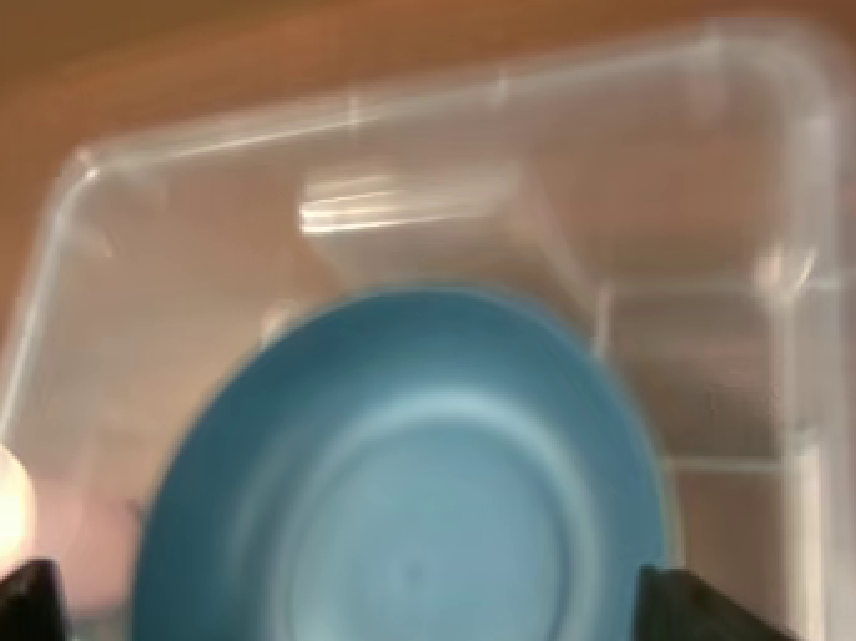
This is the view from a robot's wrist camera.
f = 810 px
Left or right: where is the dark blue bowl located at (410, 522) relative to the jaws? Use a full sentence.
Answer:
Aligning the TCP with the dark blue bowl located at (410, 522) requires a shift to the right.
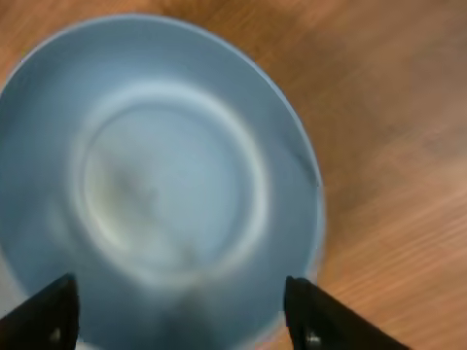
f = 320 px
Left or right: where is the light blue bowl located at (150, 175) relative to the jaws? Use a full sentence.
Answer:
Aligning the TCP with the light blue bowl located at (150, 175) requires a shift to the left.
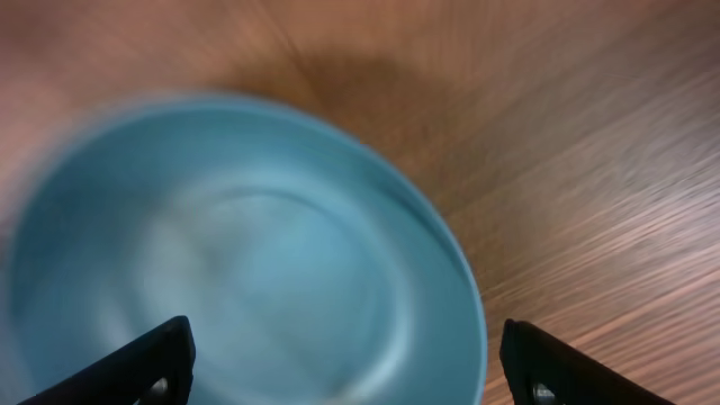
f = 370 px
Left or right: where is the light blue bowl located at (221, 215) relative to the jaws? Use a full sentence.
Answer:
Aligning the TCP with the light blue bowl located at (221, 215) requires a shift to the left.
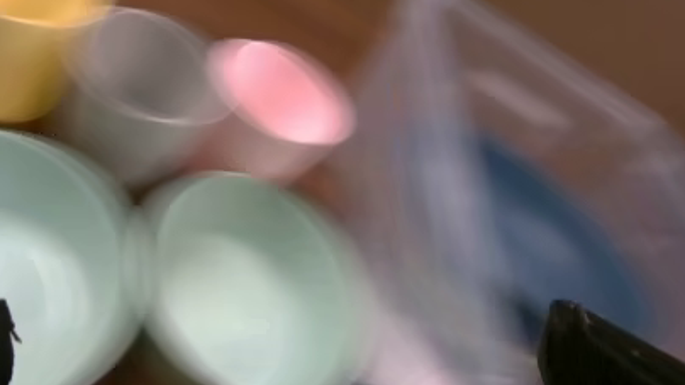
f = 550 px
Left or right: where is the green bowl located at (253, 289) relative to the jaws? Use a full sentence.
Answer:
Aligning the TCP with the green bowl located at (253, 289) requires a shift to the left.
